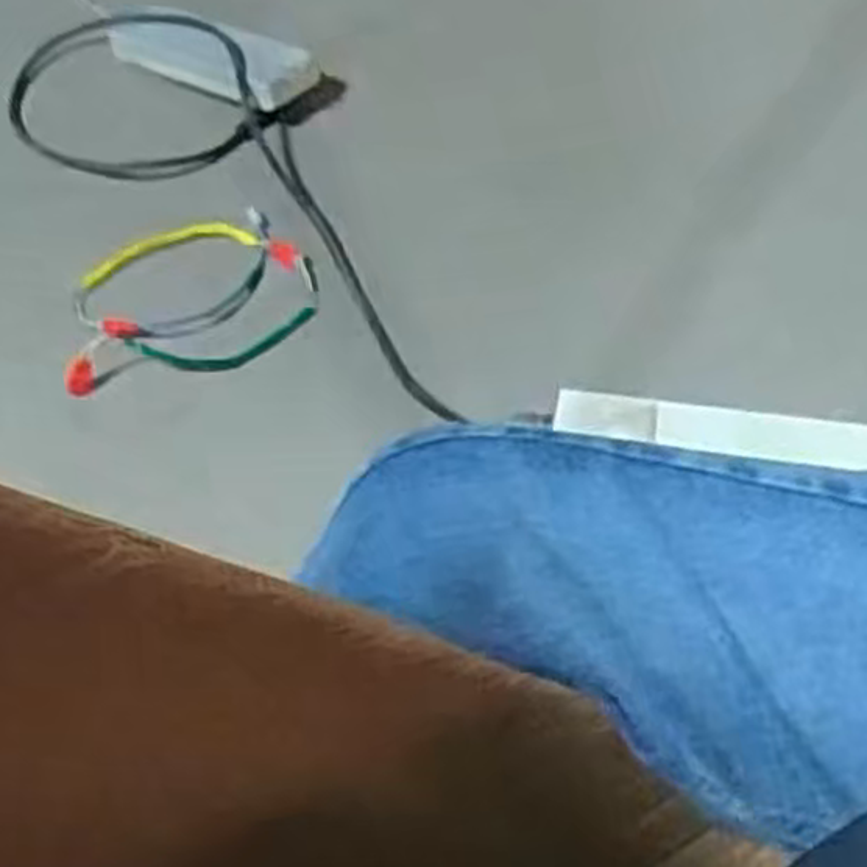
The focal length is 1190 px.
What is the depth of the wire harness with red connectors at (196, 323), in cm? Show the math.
Edges: (66, 365), (318, 300)
True size ≈ 20.6 cm
Size in the image = √((318 − 66)² + (365 − 300)²) = 260 px
Depth = focal length × true size ÷ size in the image = 1190 × 20.6 ÷ 260 = 94.3 cm
